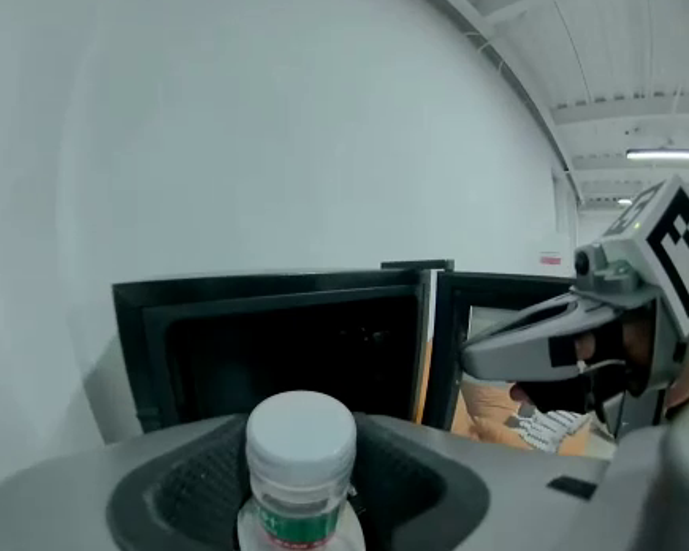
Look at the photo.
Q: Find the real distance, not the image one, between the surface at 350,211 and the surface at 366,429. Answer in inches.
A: 26.1 in.
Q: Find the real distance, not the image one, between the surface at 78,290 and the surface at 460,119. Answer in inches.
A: 63.5 in.
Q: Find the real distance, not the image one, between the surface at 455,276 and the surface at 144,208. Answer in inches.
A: 22.1 in.
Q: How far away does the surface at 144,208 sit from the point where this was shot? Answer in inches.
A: 14.8 in.
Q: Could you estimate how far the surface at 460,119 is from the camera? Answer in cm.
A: 111.2 cm.
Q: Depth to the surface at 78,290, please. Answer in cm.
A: 29.0 cm.
